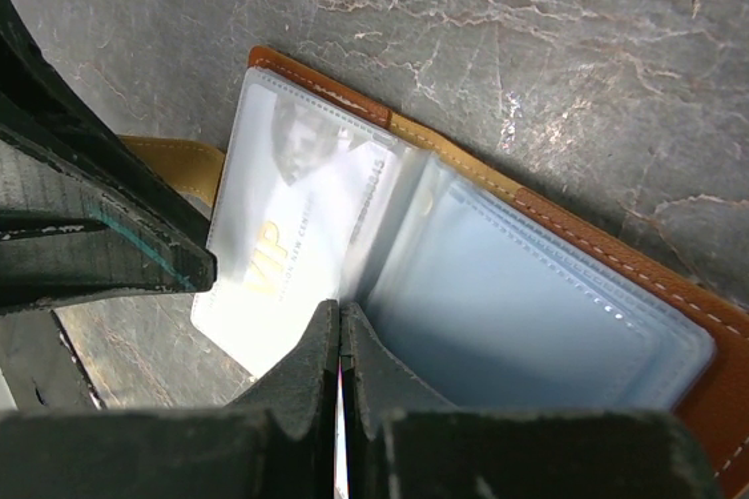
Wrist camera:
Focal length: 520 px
In image coordinates, is the pale grey plastic card at (502, 316) located right or left of the brown leather-like bifold card holder at (727, 409)? left
Up or down in the image: which way must the brown leather-like bifold card holder at (727, 409) move to reach the pale grey plastic card at (502, 316)? up
